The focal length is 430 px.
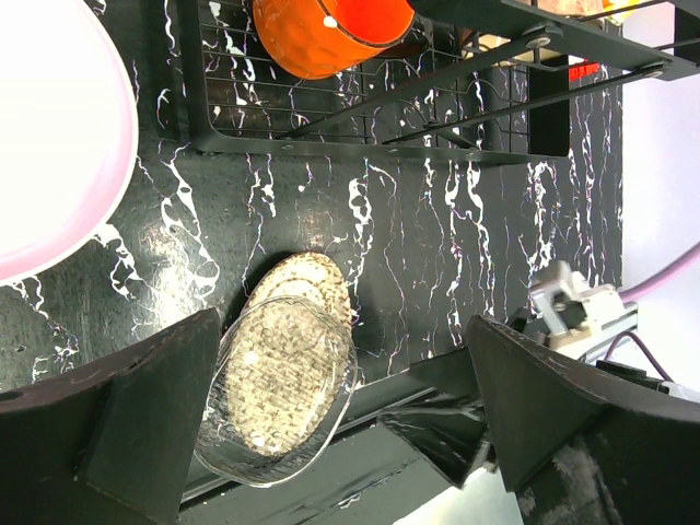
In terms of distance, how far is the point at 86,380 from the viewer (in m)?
0.08

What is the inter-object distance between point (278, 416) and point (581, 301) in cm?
25.1

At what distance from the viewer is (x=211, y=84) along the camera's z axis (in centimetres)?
31.8

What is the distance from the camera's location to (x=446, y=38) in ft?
1.48

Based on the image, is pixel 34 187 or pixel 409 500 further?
pixel 409 500

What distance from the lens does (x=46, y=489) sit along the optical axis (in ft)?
0.21

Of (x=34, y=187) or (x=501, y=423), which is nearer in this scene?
(x=501, y=423)

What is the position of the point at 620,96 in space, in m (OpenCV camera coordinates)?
(0.449, -0.283, 0.703)

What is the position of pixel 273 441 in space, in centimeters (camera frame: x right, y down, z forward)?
(-6.5, 14.7, 35.8)

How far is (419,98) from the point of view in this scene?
1.442ft

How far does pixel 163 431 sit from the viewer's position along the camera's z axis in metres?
0.10

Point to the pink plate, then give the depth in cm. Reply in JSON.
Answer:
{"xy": [45, 142], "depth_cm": 25.6}

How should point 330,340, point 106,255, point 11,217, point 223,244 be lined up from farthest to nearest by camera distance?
point 330,340 > point 223,244 > point 106,255 > point 11,217

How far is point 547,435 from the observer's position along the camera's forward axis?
3.61 inches

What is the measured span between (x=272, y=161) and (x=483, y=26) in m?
0.24

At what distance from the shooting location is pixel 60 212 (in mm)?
260

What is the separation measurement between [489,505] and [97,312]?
21.03 inches

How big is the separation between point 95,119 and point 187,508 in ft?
0.95
